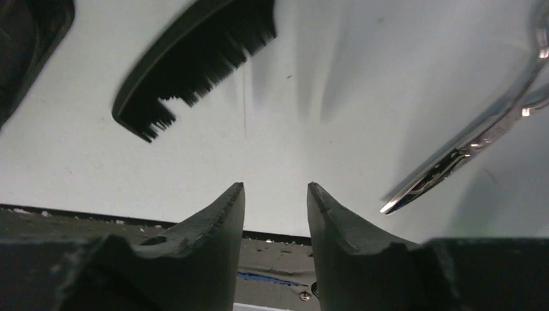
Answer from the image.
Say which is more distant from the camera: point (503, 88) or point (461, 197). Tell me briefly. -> Point (461, 197), by depth.
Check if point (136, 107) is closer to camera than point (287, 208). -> yes
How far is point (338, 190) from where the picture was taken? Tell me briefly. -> Estimated at 18.8 cm.
